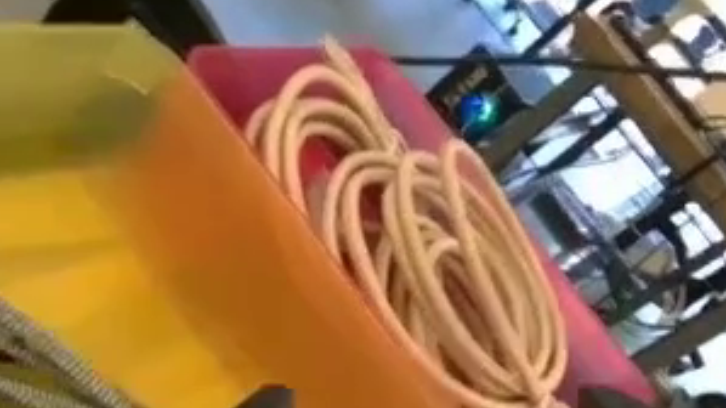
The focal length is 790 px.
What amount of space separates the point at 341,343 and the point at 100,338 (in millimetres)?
87

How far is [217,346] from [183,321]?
1.7cm

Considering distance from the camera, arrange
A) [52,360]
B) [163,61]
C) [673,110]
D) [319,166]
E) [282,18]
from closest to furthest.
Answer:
[52,360] → [163,61] → [319,166] → [673,110] → [282,18]

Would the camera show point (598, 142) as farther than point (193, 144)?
Yes

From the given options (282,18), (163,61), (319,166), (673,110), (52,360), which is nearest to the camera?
(52,360)

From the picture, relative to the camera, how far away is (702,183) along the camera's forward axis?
1574 mm

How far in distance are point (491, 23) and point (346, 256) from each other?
4.32 meters

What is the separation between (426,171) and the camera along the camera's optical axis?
389 mm

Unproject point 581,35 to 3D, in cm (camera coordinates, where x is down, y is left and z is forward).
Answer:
(-35.0, -45.9, 169.1)

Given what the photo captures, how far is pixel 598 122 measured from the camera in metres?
2.76

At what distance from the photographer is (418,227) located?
0.38m

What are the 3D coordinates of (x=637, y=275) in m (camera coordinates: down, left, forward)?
(0.258, -0.982, 2.792)

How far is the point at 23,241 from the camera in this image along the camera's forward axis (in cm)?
28.3

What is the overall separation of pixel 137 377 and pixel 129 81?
0.11m

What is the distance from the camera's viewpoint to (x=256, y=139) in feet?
1.07

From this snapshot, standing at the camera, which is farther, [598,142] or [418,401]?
[598,142]

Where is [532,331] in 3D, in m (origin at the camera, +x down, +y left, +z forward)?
(0.064, -0.085, 0.388)

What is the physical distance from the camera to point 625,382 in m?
0.45

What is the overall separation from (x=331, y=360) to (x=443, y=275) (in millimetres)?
101

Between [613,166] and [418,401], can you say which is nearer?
[418,401]

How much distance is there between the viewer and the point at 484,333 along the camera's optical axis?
1.188 feet

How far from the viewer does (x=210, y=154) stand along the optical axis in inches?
11.82

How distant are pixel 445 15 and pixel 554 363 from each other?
12.448ft
